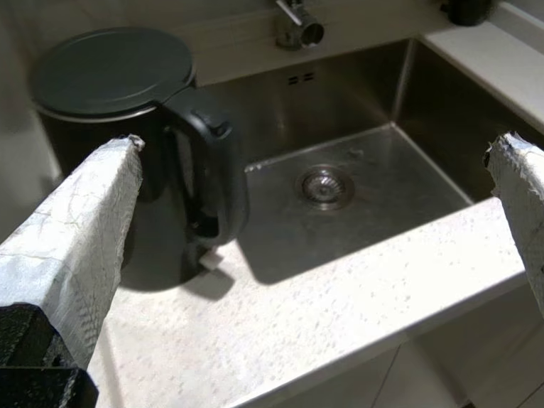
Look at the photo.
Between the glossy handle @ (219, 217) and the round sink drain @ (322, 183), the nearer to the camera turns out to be the glossy handle.
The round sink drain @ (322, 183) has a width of 111 mm.
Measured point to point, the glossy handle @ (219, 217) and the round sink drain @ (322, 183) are 543 mm apart.
